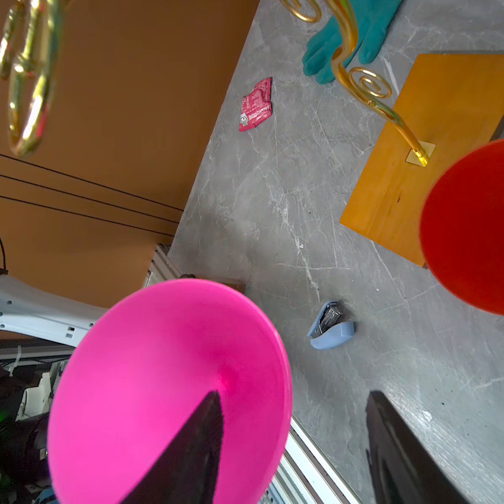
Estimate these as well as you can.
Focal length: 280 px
The separation between the fingertips and the blue stapler measures 26.1 cm.
